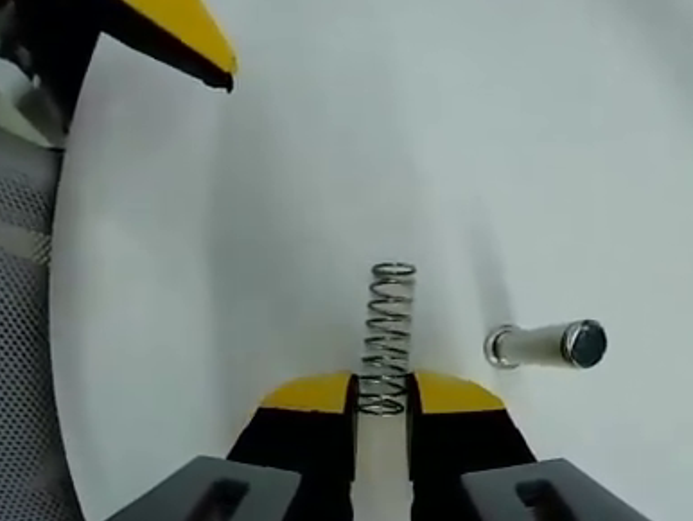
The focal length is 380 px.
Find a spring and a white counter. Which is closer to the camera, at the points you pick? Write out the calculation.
Spring: pixel (388, 313), depth ≈ 12.6 cm
White counter: pixel (534, 54), depth ≈ 17.8 cm
Compare the depths: 12.6 < 17.8
Answer: spring
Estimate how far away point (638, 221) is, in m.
0.144
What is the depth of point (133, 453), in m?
0.108
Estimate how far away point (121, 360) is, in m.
0.122
